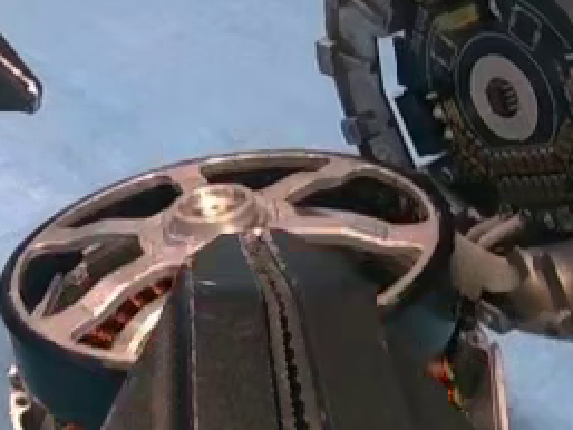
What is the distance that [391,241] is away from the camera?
0.160 meters

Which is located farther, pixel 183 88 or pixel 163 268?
pixel 183 88

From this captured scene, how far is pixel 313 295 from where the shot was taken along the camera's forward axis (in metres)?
0.083

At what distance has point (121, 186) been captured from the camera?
18.8 cm

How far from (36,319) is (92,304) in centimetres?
1.0

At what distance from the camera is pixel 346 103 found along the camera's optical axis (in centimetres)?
20.2

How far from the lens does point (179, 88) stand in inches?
12.54

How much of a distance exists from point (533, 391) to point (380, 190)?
0.072 metres

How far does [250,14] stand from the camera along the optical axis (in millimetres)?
365

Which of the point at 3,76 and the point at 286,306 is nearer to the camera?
the point at 286,306

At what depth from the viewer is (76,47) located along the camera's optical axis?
338 mm

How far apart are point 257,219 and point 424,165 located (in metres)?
0.042

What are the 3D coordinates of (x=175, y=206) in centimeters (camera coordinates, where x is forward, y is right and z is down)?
(17.3, -2.2, -0.2)

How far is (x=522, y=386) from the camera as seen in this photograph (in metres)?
0.224

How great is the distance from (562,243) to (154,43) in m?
0.215

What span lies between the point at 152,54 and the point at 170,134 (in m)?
0.055

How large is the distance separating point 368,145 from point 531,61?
5.3 cm

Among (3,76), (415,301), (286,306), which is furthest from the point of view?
(3,76)

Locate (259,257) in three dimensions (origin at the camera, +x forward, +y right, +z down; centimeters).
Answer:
(9.0, -0.3, 0.4)

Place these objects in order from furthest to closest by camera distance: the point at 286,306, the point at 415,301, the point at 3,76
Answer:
the point at 3,76
the point at 415,301
the point at 286,306

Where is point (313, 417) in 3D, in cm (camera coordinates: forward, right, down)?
(7.0, 0.2, 1.5)

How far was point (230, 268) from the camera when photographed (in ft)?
0.285

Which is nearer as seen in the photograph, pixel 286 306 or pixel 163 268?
pixel 286 306
